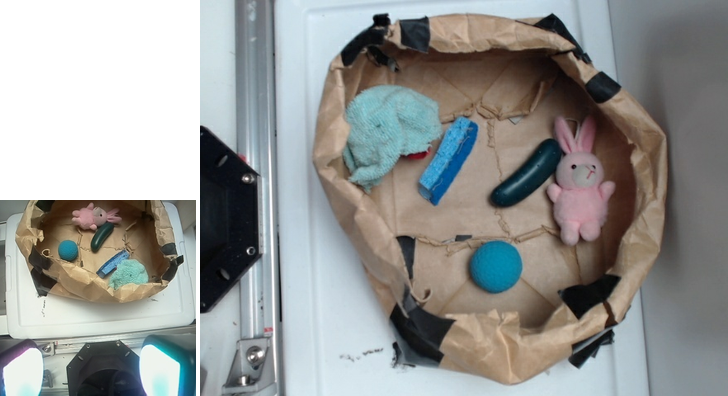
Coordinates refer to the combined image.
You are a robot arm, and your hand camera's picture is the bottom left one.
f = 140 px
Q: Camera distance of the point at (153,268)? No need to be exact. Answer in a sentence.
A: The camera is 282 mm from the point at (153,268).
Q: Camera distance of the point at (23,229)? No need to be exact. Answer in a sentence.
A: The camera is 185 mm from the point at (23,229).
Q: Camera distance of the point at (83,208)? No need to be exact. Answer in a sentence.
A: The camera is 270 mm from the point at (83,208).
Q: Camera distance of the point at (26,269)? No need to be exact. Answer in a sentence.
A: The camera is 280 mm from the point at (26,269).
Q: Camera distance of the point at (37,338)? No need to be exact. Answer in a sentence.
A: The camera is 271 mm from the point at (37,338).
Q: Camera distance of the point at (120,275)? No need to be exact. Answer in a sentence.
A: The camera is 240 mm from the point at (120,275).
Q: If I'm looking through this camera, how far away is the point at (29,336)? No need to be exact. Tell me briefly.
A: About 269 mm from the camera.
